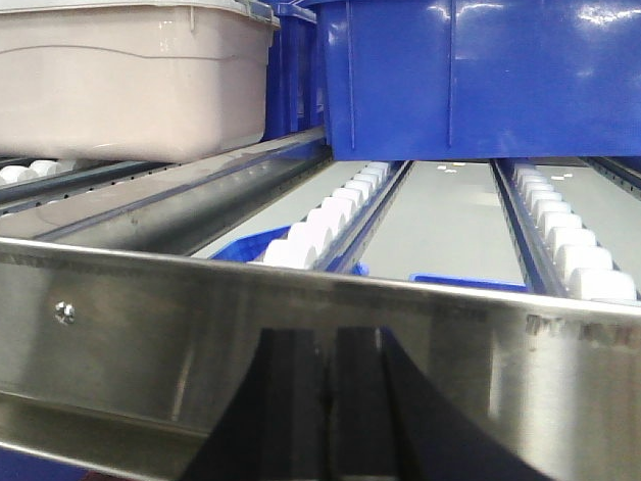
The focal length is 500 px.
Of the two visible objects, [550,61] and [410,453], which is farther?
[550,61]

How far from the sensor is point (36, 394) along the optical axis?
174mm

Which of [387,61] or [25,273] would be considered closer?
[25,273]

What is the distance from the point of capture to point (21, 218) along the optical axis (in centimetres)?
22.1

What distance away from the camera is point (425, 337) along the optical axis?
13.4 centimetres

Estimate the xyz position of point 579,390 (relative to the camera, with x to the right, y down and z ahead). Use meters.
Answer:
(0.064, 0.037, 0.127)

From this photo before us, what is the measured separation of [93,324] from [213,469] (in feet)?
0.35

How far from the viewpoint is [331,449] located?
3.06 inches

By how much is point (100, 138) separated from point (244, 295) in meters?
0.41

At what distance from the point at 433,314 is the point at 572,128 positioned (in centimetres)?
43.4

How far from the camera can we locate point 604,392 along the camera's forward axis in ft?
0.42

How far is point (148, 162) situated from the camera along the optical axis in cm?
53.9

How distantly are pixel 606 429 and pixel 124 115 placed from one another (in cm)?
45.8

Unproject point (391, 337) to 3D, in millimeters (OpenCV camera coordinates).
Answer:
(16, 21, 111)

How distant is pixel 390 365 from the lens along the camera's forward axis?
98mm

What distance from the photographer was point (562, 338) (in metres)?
0.13

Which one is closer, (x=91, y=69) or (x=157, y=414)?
(x=157, y=414)
